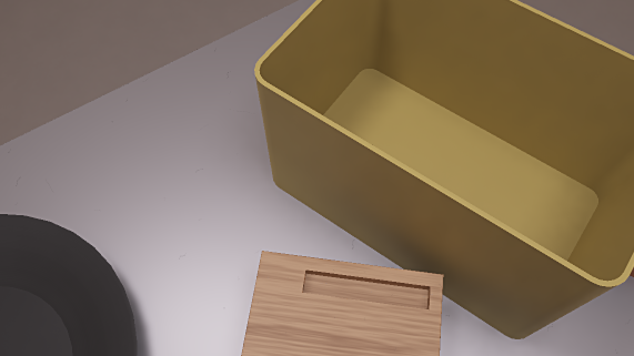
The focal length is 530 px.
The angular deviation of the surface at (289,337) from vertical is 90°.
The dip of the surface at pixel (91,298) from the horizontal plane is 24°.
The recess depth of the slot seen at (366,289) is 0.008 m.
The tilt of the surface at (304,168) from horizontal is 90°.
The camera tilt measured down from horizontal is 62°.
